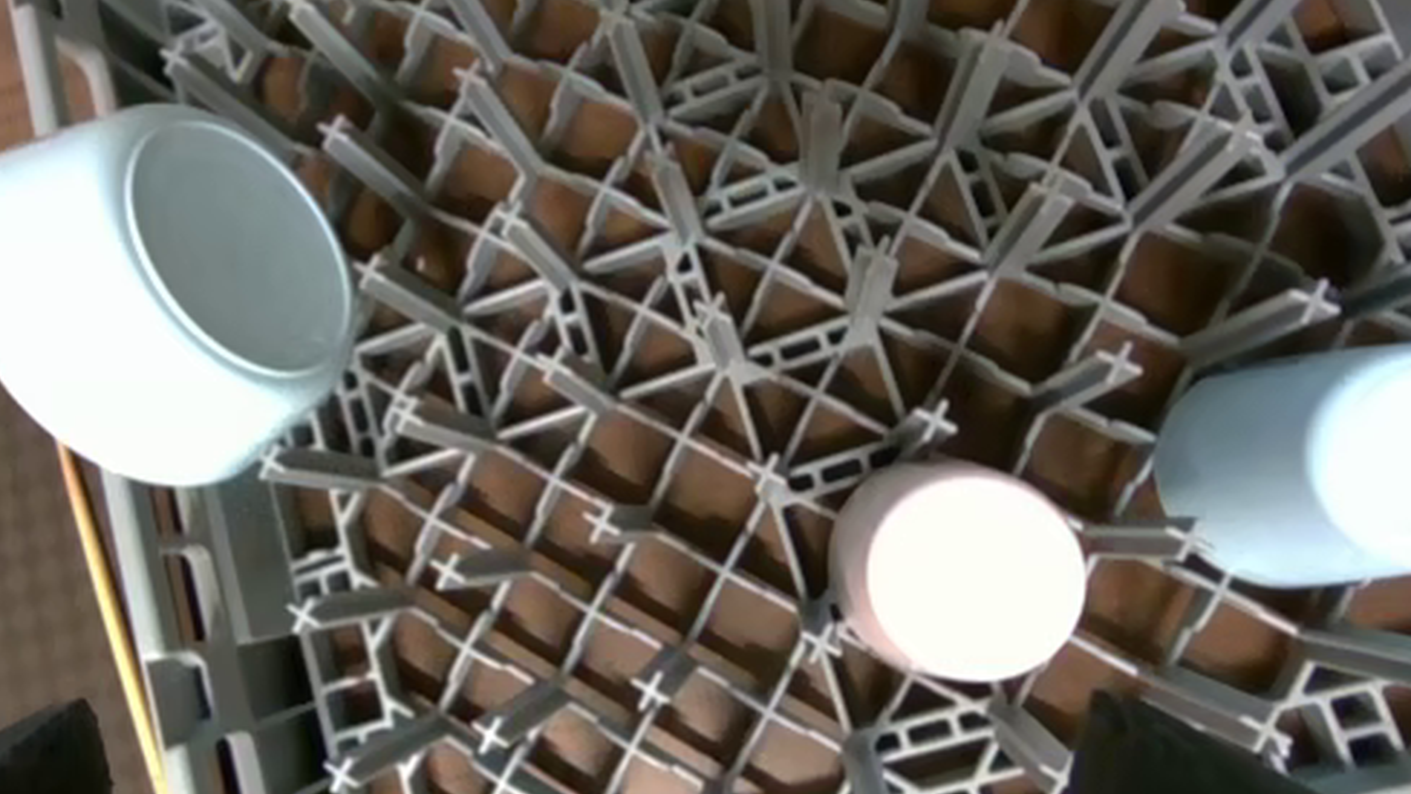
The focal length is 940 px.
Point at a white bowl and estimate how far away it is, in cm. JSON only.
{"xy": [148, 255], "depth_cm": 24.5}
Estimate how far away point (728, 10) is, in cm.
38.7
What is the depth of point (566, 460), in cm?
37.2
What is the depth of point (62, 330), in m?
0.24
